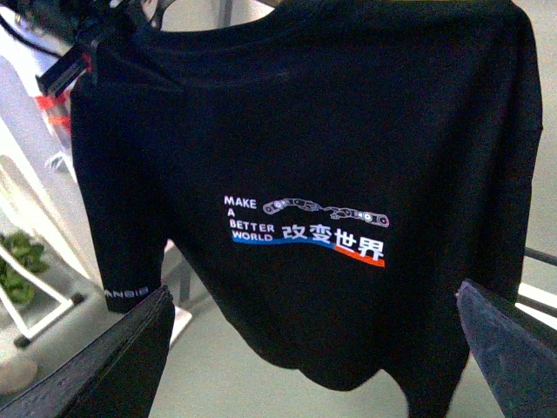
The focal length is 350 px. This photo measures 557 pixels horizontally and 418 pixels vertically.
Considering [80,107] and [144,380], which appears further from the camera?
[80,107]

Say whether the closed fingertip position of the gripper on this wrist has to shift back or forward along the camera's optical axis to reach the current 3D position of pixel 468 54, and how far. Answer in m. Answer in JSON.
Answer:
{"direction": "forward", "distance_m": 0.128}

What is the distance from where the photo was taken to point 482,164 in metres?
0.27

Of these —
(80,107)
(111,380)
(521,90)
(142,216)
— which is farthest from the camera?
(142,216)

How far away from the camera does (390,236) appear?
0.38 m

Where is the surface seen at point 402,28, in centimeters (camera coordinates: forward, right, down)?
(23.0, 8.3, -12.4)

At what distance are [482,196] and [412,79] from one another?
116mm

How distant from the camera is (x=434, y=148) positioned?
27.6 cm

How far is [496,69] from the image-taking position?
0.23 m

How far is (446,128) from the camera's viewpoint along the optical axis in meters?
0.26

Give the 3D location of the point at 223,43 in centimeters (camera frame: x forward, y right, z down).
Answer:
(27.5, -4.5, -13.6)

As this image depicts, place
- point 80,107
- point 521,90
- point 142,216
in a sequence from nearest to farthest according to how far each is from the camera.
point 521,90 → point 80,107 → point 142,216

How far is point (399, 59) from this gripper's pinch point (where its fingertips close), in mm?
212

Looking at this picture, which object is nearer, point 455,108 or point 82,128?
point 455,108

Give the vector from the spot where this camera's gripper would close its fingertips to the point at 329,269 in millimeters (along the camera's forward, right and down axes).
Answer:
(366, 60, 53)

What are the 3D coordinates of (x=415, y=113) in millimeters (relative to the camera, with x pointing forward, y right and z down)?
(266, 105, -77)

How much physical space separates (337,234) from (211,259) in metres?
0.22

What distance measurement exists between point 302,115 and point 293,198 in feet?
0.39

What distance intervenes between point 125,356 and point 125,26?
32.2cm

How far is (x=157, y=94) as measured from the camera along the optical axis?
0.33 metres

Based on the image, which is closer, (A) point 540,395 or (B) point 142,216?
(A) point 540,395

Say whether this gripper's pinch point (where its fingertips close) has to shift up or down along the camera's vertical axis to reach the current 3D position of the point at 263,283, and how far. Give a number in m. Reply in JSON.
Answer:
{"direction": "down", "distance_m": 0.085}

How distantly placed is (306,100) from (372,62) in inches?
2.40

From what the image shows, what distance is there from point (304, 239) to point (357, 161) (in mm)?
153

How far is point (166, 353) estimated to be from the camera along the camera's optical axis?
96mm

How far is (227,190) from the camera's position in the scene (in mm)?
424

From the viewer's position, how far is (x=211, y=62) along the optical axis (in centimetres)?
29.2
